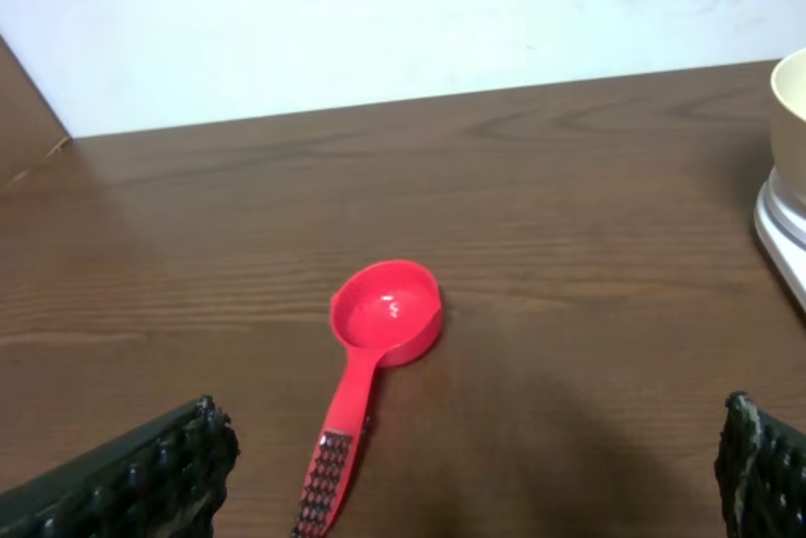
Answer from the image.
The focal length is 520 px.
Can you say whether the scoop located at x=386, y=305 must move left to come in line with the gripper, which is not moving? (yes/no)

No.

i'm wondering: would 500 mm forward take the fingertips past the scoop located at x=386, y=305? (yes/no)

Yes.

